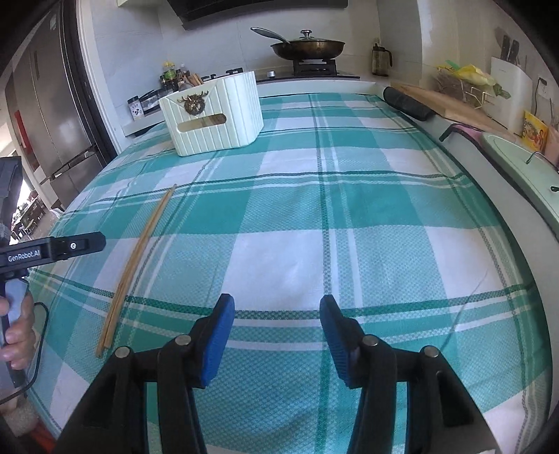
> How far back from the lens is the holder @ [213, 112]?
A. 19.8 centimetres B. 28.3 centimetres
B.
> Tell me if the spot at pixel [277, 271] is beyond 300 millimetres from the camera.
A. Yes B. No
B.
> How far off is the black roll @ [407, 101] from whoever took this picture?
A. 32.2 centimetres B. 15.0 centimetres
A.
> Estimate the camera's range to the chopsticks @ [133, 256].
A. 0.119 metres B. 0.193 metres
B.
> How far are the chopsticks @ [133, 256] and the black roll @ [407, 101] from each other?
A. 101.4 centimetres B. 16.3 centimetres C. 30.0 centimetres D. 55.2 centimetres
D.
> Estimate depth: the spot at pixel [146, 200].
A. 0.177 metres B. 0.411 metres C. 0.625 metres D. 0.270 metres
D.
